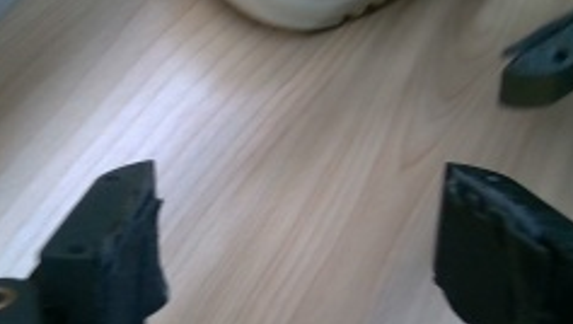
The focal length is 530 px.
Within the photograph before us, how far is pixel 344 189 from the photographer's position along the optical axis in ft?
0.678

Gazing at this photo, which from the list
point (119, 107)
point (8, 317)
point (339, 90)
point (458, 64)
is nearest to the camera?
point (8, 317)

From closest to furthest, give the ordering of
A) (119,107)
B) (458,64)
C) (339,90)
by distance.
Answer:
(119,107)
(339,90)
(458,64)

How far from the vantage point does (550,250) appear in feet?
0.251

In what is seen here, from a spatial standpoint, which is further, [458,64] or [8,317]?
[458,64]

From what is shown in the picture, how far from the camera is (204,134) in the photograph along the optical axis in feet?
0.647

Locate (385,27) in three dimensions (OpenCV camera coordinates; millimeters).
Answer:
(46, -63, 256)

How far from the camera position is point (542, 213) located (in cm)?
8.6

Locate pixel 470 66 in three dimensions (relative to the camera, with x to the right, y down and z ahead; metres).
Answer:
(0.088, -0.046, 0.263)

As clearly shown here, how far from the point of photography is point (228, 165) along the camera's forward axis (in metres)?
0.195

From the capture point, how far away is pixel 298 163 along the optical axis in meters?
0.205

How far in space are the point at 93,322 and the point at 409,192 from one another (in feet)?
0.546

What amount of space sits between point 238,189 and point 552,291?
12.9cm

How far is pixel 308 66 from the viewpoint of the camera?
0.230 meters

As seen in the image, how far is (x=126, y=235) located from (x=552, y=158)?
0.751 feet

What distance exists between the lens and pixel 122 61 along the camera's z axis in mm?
200

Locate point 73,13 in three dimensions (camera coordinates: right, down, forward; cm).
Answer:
(-8.4, -5.8, 20.3)

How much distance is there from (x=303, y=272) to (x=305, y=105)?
0.233 ft

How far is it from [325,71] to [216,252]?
9.7cm

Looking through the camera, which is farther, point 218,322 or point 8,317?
point 218,322

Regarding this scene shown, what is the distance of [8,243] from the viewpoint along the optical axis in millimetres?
156

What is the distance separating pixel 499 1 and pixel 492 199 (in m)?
0.235

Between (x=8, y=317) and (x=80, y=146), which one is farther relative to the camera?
(x=80, y=146)
